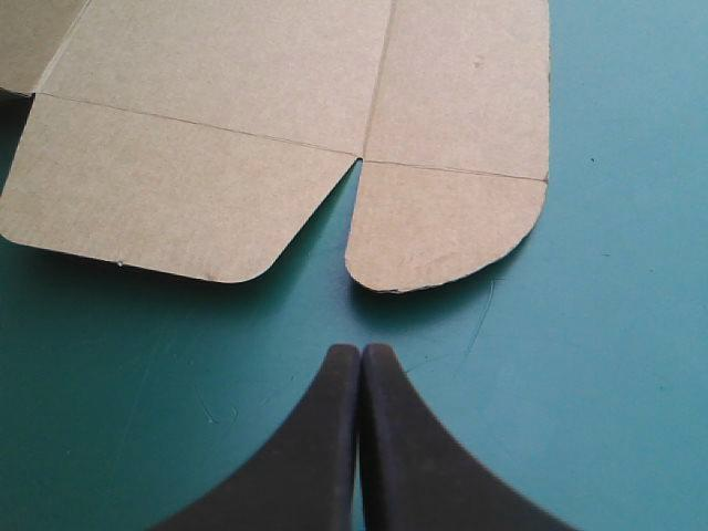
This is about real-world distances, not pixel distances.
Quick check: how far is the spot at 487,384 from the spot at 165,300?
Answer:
Approx. 0.151 m.
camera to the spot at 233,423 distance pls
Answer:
Approx. 0.228 m.
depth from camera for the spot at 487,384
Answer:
Approx. 0.232 m.
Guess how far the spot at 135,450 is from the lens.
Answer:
Approx. 0.225 m.
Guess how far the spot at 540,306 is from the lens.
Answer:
Approx. 0.247 m.
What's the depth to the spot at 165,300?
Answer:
Approx. 0.258 m.
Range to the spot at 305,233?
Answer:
Approx. 0.273 m.
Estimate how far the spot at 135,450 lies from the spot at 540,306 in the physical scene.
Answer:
Approx. 0.183 m.
